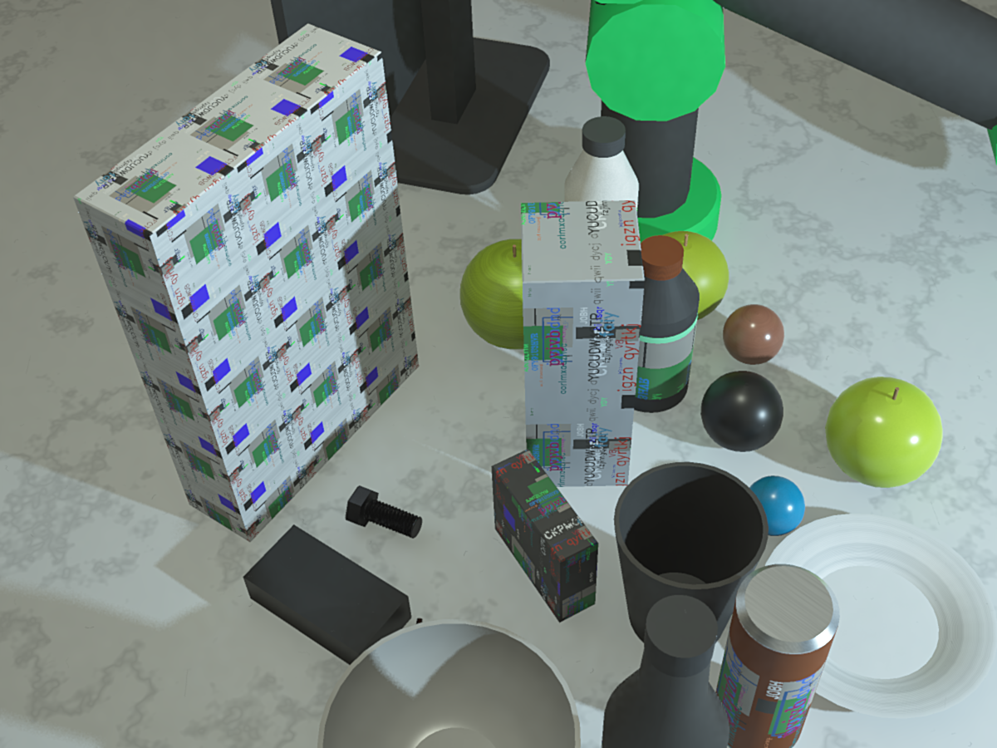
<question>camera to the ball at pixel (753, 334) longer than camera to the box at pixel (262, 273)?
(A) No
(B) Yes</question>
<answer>B</answer>
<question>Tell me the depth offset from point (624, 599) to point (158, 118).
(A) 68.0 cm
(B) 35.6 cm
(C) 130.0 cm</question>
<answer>B</answer>
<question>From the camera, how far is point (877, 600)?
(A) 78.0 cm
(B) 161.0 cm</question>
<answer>A</answer>
